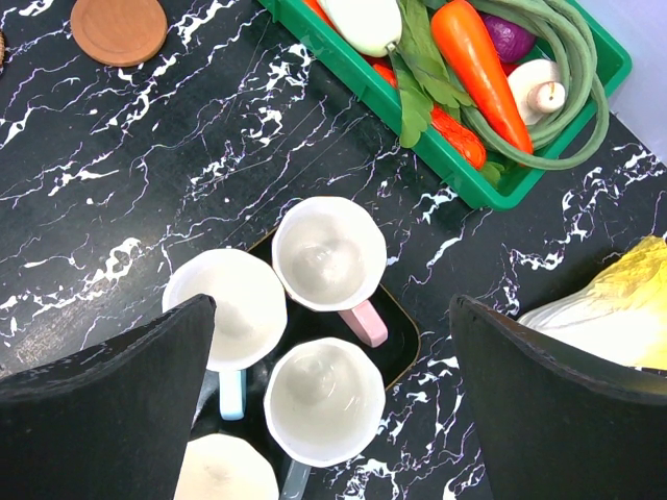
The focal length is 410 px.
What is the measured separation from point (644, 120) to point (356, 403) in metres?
0.480

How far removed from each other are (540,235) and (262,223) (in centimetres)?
30.6

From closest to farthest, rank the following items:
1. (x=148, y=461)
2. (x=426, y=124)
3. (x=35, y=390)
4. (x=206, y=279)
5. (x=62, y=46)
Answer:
(x=35, y=390), (x=148, y=461), (x=206, y=279), (x=426, y=124), (x=62, y=46)

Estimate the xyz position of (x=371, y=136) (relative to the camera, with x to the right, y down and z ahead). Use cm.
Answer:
(3.7, -12.7, 43.9)

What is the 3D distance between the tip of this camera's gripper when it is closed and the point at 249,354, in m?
0.145

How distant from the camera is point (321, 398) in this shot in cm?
30.2

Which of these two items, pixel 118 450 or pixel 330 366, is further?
pixel 330 366

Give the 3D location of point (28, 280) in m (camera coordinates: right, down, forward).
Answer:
(-0.277, 0.023, 0.362)

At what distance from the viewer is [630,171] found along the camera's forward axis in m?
0.490

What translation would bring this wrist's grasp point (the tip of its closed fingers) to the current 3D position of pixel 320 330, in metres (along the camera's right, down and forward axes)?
(-0.015, 0.054, 0.243)

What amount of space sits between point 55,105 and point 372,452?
45.2 cm

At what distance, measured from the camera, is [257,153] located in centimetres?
41.5

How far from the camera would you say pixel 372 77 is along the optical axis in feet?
1.251

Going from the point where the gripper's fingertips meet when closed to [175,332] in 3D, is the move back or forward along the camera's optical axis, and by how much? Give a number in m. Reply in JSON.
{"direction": "back", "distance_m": 0.037}

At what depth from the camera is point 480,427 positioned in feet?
0.388

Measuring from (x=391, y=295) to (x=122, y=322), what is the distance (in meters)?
0.249

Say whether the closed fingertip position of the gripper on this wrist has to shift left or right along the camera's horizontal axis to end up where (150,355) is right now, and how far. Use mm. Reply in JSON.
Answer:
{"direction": "left", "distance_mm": 43}

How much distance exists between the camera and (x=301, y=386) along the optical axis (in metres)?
0.294

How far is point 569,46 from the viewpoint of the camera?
15.64 inches

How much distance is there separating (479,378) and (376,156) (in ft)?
1.144

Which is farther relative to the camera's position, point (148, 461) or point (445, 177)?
point (445, 177)

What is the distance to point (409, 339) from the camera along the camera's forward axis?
39.9 centimetres

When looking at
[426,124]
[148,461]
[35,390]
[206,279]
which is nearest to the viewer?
[35,390]

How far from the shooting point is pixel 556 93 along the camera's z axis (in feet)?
1.280

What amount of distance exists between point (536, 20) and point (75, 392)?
483mm

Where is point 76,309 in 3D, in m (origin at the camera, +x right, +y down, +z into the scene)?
(-0.235, 0.050, 0.364)

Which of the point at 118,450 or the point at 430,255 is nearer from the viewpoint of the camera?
the point at 118,450
